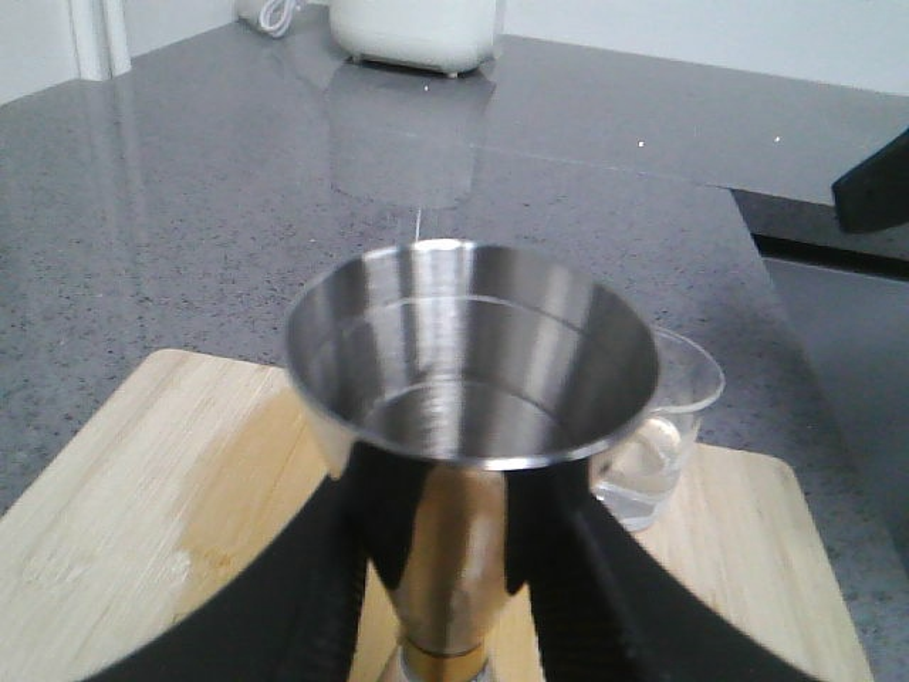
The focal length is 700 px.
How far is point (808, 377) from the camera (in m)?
0.39
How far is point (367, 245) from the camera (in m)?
0.46
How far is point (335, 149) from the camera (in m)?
0.61
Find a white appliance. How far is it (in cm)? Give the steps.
Position in the image: (415, 29)
Opposite edges: (333, 38), (499, 38)
Size in the image = 499 - 333 = 166 px
Actual size ≈ 20.4 cm
Depth = focal length · actual size / size in the image = 700 · 20.4 / 166 = 86.0 cm
